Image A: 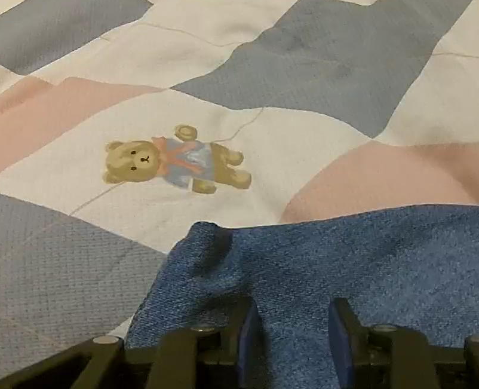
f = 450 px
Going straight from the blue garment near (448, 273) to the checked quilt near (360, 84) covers 15.3 cm.
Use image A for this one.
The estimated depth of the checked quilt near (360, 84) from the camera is 26.6 cm.
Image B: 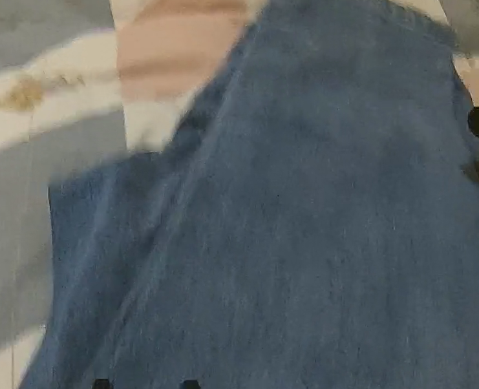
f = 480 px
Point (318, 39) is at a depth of 31.3 cm.
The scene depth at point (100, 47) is 35.7 cm.
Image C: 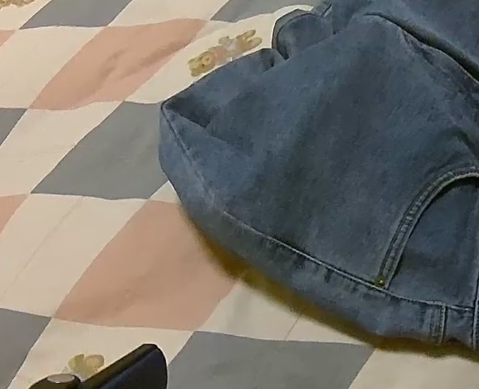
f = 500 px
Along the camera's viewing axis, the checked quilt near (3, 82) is 58.8 cm out.
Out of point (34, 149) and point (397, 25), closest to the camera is point (397, 25).
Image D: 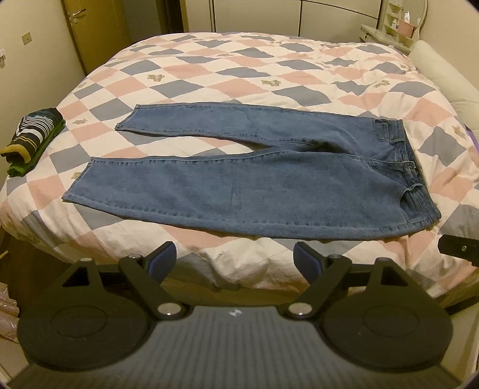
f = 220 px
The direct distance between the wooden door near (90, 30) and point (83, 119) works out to 176.8 cm.
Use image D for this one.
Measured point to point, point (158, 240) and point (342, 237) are 37.3 cm apart.
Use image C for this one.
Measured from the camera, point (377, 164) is 34.7 cm away.
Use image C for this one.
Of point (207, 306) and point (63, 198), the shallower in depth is point (207, 306).
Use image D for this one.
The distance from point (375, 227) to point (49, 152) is 105.3 cm.
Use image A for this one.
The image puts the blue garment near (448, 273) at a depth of 14.9 cm.
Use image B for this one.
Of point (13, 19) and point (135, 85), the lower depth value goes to point (135, 85).
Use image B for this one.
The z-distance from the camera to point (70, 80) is 31.9 cm.
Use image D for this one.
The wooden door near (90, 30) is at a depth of 142.9 cm.
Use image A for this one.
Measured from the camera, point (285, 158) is 23.7 cm away.
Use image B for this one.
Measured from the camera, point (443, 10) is 43.9 cm away.
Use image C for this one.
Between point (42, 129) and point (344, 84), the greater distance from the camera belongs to point (42, 129).
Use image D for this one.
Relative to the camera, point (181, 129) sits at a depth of 62.9 cm.
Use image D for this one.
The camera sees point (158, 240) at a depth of 41.8 cm.
